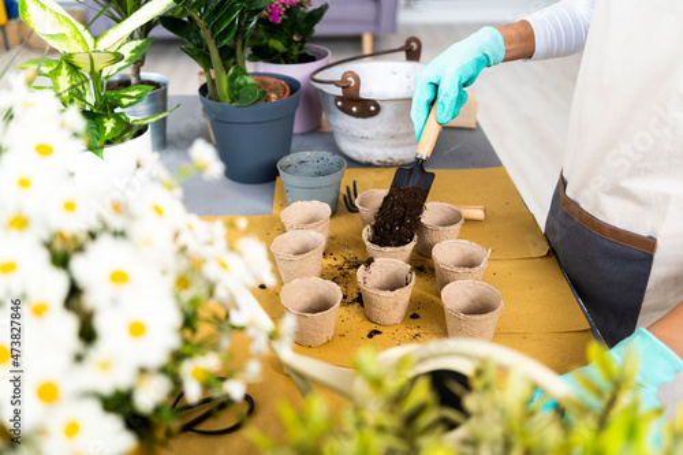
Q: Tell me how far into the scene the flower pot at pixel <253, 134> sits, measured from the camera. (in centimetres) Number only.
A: 118
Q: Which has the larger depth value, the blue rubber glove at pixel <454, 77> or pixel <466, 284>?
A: blue rubber glove at pixel <454, 77>
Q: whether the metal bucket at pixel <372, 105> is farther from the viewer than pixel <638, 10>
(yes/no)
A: yes
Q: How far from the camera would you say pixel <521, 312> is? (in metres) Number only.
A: 0.92
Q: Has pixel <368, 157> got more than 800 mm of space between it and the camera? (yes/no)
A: yes
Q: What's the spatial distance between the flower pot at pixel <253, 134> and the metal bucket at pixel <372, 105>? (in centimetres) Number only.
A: 19
